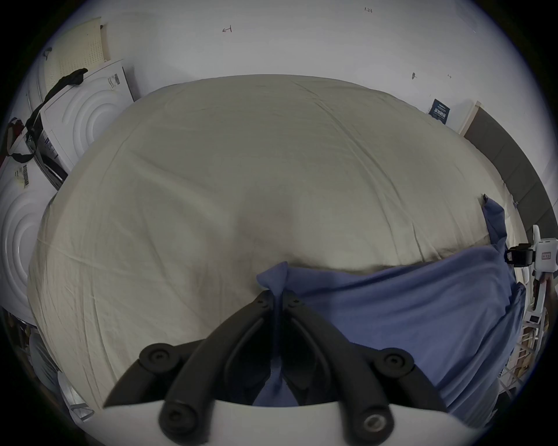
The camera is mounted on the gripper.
does the spot at pixel (278, 229) sit closer to the lens than the spot at pixel (257, 164) does
Answer in JSON.
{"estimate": true}
Looking at this photo, is the spot at pixel (253, 251) or the spot at pixel (307, 143) farther from where the picture was taken? Answer in JSON.
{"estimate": "spot at pixel (307, 143)"}
If you measured straight from the spot at pixel (307, 143) to the spot at pixel (191, 332) with a ruler, what would you get? [mm] No need to be exact. Answer in JSON.
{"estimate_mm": 238}
Is the spot at pixel (318, 110) out past 500 millimetres from the camera? Answer in JSON.
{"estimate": false}
Of the spot at pixel (191, 332) and the spot at pixel (218, 156), which sits deeper in the scene? Answer in JSON.
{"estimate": "spot at pixel (218, 156)"}
Taking depth into account, what's the distance between the spot at pixel (318, 110) and the spot at pixel (278, 229)? [mm] No need to be exact. Answer in JSON.
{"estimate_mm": 273}
